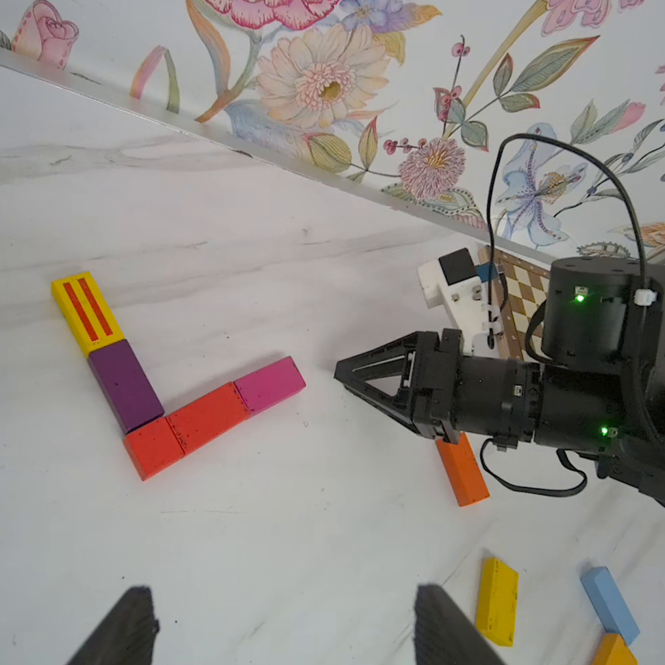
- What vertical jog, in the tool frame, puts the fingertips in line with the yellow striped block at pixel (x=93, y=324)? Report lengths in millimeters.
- down 45 millimeters
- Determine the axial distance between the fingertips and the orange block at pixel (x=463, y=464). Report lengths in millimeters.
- 280 millimeters
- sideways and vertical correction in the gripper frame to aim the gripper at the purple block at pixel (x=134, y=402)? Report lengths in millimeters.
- left 106 millimeters / down 86 millimeters
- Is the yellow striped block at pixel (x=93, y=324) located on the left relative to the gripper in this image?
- yes
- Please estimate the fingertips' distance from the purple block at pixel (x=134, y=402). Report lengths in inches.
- 9.9 inches
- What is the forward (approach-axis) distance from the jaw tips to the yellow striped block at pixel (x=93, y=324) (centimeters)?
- 24.3 centimeters
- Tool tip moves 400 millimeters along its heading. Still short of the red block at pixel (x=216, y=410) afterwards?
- no
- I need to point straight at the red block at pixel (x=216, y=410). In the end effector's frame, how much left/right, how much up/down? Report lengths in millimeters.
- left 52 millimeters / down 104 millimeters
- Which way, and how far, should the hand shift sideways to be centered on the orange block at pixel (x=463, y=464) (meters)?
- right 0.167 meters
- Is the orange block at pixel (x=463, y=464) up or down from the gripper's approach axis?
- down
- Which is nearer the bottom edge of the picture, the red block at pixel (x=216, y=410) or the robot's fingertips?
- the robot's fingertips
